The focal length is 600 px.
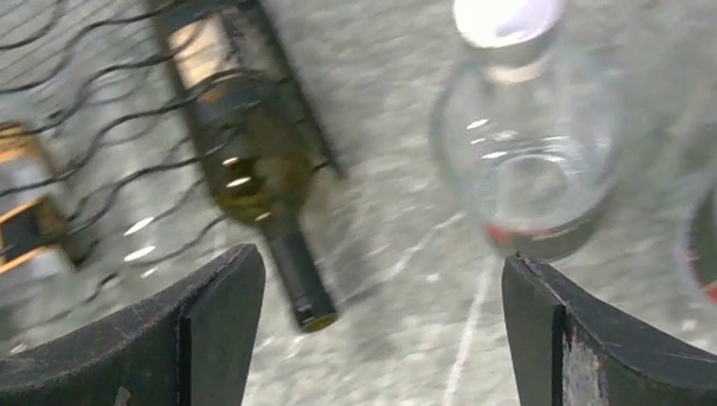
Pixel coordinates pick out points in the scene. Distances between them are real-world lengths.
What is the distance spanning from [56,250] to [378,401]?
0.807 feet

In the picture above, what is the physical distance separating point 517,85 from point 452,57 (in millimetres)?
249

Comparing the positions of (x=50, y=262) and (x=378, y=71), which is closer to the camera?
(x=50, y=262)

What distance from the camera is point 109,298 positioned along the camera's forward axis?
1.587ft

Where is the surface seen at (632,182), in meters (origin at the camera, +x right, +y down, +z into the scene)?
(0.182, -0.013, 0.387)

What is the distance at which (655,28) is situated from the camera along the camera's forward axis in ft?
1.356

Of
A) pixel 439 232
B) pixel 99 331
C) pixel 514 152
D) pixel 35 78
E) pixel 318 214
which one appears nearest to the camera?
pixel 99 331

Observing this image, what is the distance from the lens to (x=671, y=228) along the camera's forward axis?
14.60 inches

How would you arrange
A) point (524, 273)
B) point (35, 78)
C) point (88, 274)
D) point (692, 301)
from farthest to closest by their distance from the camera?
point (35, 78) > point (88, 274) > point (692, 301) > point (524, 273)

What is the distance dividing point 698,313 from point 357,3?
13.53 inches

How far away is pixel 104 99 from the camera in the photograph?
1.783 ft

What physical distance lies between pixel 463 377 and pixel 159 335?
1.049 feet

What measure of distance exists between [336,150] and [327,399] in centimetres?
17.9

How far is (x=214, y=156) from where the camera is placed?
0.404 metres

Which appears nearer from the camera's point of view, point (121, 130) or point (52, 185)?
point (52, 185)

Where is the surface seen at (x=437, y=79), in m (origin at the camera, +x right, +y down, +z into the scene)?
(0.060, -0.094, 0.454)

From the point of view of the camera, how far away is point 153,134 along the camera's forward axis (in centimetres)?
51.5

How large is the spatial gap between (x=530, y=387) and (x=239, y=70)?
1.120 ft

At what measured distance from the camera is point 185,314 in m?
0.103

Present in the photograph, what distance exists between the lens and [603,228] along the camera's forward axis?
0.384m

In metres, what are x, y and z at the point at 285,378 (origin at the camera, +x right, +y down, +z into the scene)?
(-0.049, 0.120, 0.420)

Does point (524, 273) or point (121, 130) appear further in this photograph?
point (121, 130)

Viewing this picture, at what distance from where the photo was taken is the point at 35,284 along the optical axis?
425mm
